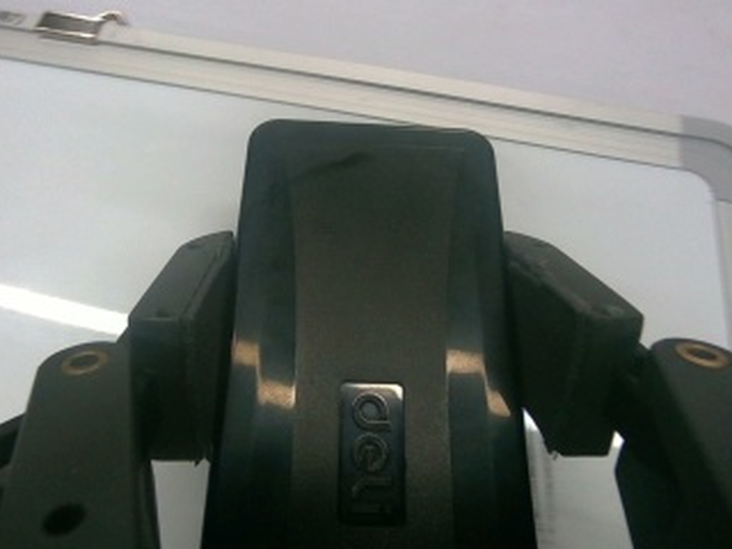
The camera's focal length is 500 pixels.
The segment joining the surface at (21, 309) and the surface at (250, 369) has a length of 3 inches.
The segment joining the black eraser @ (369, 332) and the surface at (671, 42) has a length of 6 inches.
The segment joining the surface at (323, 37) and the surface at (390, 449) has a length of 5 inches.
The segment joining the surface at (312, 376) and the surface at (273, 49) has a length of 5 inches.
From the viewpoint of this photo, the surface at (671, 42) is 7 inches away.
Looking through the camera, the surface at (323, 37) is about 6 inches away.
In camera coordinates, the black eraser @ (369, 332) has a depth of 3 inches.
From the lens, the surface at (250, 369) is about 3 inches away.
